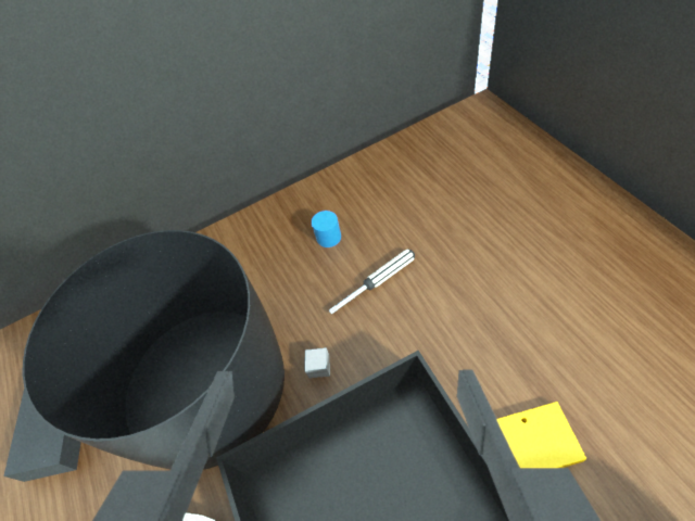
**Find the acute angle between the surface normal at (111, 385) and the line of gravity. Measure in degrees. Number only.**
84

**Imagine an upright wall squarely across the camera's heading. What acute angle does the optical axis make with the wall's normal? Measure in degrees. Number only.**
54

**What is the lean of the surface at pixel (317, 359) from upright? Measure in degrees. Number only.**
90

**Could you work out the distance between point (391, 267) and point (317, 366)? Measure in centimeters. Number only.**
16

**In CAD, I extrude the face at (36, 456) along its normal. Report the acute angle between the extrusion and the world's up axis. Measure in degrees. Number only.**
0

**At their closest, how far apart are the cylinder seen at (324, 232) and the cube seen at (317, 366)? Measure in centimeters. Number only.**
16

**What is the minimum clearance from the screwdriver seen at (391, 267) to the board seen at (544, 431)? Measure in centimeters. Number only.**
21

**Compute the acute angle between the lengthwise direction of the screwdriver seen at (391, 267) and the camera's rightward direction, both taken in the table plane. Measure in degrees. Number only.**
37

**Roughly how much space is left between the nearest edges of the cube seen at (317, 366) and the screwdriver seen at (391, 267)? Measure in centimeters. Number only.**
5

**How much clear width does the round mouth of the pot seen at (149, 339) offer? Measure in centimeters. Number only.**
21

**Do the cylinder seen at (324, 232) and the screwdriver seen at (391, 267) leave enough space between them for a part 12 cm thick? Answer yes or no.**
No.

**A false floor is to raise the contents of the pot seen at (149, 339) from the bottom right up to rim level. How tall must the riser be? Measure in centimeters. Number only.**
16

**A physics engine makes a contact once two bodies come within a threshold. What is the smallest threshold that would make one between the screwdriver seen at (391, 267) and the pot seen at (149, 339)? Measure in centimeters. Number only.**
7

